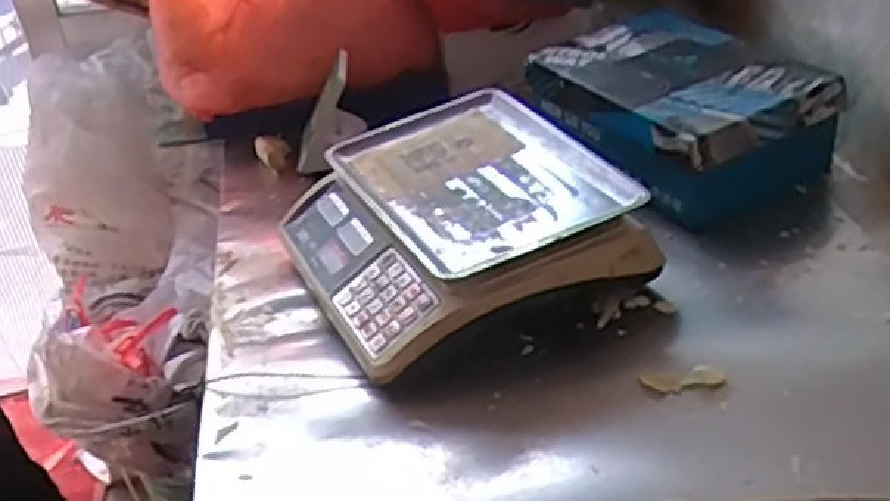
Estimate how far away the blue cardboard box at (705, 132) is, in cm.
116.5
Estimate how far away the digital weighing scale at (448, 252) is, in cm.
101.1
